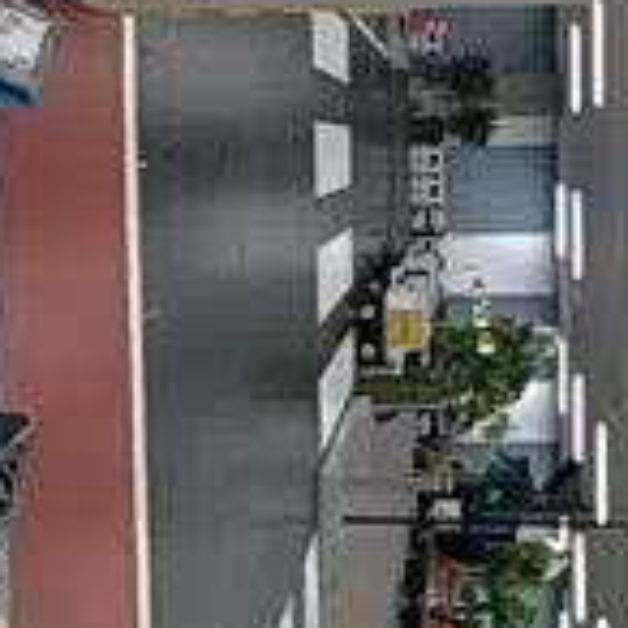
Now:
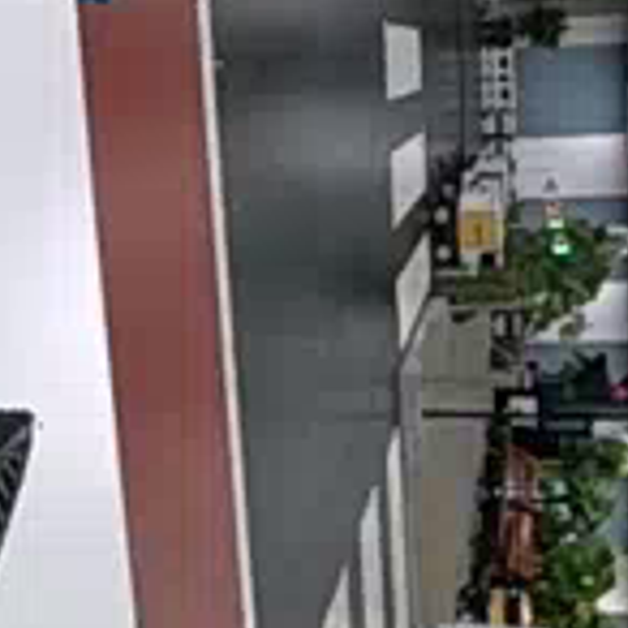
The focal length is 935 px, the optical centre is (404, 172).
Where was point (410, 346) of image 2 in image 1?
[331, 447]
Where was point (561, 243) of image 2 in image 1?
[486, 342]
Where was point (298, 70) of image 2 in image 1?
[226, 168]
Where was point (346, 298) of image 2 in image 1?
[267, 398]
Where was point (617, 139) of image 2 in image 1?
[544, 238]
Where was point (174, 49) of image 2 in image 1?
[98, 147]
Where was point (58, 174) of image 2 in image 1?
out of view
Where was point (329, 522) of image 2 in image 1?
out of view
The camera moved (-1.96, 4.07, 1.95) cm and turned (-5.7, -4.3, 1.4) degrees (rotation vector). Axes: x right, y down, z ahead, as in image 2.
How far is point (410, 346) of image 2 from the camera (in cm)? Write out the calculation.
Match in image 1: (331, 447)
Lens distortion: small
With the camera's turn undone = (331, 447) rotated by (5.7, 4.3, -1.4) degrees = (408, 349)
Shift in y = 349 − 346 = 3 px, too small to triangulate
Depth by eye ≈ 722.1 cm
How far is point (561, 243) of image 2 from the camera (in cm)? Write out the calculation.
Match in image 1: (486, 342)
Lens distortion: small
With the camera's turn undone = (486, 342) rotated by (5.7, 4.3, -1.4) degrees = (559, 246)
Shift in y = 246 − 243 = 3 px, too small to triangulate
Depth by eye ≈ 959.9 cm
